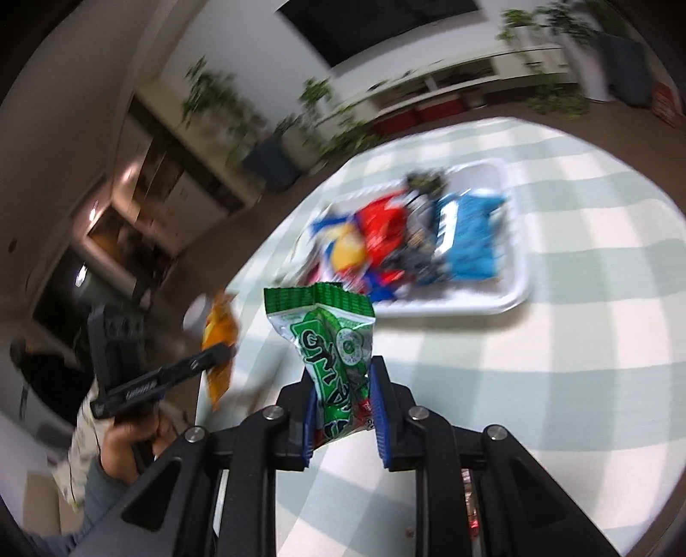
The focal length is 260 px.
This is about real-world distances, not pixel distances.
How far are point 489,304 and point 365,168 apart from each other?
379 mm

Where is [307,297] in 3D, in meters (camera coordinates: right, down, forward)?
(-0.015, 0.000, 0.109)

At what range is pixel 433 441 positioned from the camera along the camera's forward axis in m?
0.063

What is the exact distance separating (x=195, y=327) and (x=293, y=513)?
1.072 metres

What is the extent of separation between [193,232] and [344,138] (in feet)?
9.187

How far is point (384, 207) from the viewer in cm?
25.7

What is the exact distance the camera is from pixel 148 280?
3.338 metres

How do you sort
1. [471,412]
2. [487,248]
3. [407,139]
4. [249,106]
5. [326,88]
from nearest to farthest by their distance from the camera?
1. [471,412]
2. [487,248]
3. [407,139]
4. [326,88]
5. [249,106]

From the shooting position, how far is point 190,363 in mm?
205

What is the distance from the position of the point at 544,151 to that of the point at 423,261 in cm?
23.6

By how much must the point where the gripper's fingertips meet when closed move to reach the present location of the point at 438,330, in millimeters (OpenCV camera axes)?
(72, -10, 65)

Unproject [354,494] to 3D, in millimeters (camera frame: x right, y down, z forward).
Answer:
(8, 143, 151)

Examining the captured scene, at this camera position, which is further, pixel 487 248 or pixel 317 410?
pixel 487 248

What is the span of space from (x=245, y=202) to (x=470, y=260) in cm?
296.1

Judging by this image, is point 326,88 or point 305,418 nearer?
point 305,418

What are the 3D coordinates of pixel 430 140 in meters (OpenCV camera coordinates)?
(0.146, -0.265, 0.371)

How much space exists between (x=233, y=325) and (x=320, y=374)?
172 millimetres

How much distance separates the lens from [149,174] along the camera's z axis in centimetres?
252.0

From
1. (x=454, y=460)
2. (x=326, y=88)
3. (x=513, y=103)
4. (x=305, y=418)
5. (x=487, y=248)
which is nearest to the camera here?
(x=454, y=460)

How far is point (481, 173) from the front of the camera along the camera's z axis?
23.8 cm

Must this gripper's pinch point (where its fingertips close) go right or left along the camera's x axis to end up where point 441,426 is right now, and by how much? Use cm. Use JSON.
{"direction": "right", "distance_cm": 2.8}

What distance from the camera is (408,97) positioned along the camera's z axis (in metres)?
1.446

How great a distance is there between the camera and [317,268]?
29.9 centimetres

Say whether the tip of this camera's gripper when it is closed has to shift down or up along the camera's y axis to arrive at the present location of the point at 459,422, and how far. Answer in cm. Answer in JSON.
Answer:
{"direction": "down", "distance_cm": 4.5}

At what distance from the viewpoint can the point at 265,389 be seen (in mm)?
267

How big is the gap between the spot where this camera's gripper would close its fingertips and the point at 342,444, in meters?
0.095
